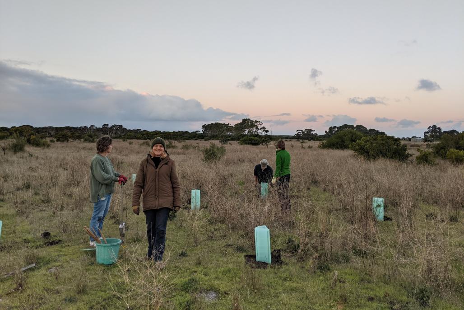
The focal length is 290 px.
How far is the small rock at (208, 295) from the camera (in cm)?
339.5
